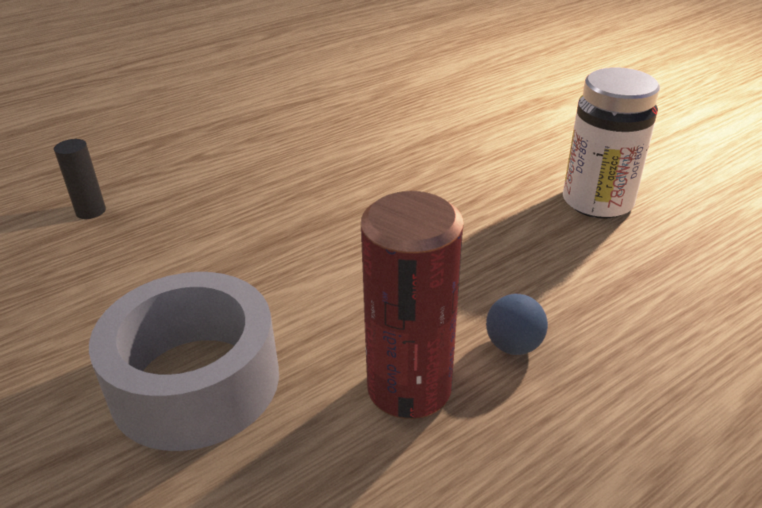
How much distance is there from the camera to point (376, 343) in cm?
39.3

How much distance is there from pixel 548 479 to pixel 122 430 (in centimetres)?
25.0

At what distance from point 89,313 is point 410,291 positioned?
0.270 m

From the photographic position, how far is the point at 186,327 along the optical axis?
47.1cm

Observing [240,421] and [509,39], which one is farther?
[509,39]

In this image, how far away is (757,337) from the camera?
1.560 feet

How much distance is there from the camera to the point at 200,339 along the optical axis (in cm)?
48.0

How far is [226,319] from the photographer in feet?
1.521

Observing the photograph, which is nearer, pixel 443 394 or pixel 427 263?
pixel 427 263

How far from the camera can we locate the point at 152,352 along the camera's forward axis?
463mm

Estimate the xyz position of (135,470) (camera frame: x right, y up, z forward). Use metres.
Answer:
(-0.140, -0.123, 0.399)

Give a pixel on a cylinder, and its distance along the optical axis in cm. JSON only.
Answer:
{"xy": [80, 178], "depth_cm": 57.7}

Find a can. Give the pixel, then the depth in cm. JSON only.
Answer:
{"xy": [410, 301], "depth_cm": 36.3}

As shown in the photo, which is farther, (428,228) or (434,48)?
(434,48)

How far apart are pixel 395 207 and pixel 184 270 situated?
24.0 cm

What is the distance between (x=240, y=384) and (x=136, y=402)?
0.057 meters

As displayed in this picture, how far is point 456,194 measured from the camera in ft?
2.043

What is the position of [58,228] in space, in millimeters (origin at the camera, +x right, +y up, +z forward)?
(-271, 22, 590)

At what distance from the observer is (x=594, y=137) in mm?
545
